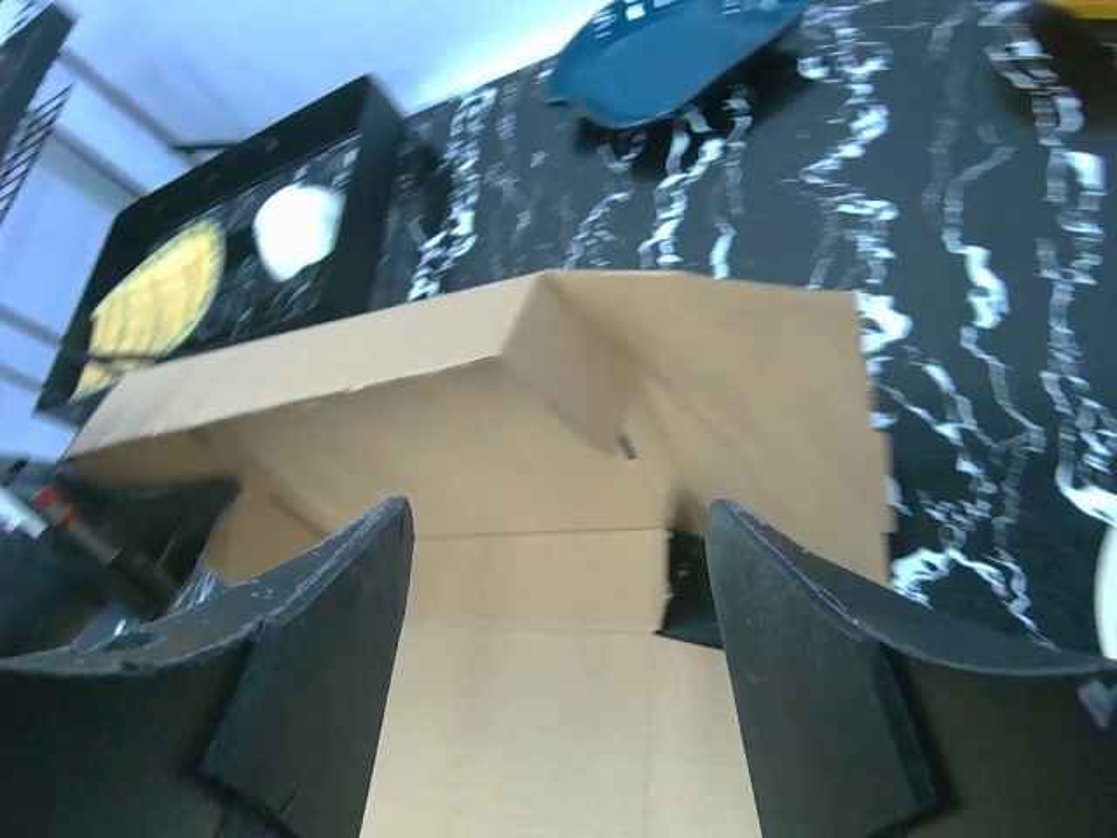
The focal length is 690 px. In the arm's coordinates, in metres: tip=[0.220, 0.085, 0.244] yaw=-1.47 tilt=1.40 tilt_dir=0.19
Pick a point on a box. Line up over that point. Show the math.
Box: pixel (552, 685)
Where the gripper would land: (794, 670)
Gap right in the image ~ -0.132 m
Gap up in the image ~ 0.003 m
Image right, in the arm's axes = (cos(yaw), sin(yaw)) = (cos(-1.47), sin(-1.47)) = (0.101, -0.995)
Image up, in the arm's axes = (-sin(yaw), cos(yaw)) = (0.995, 0.101)
Move = gap right * image right + gap up * image up = -0.132 * (0.101, -0.995) + 0.003 * (0.995, 0.101) = (-0.010, 0.132) m
Goal = tip + move = (0.220, 0.085) + (-0.010, 0.132) = (0.210, 0.217) m
Length of the move = sqrt((-0.010)**2 + 0.132**2) = 0.132 m
Lined up already (within 0.02 m)? 0.132 >= 0.02, so no
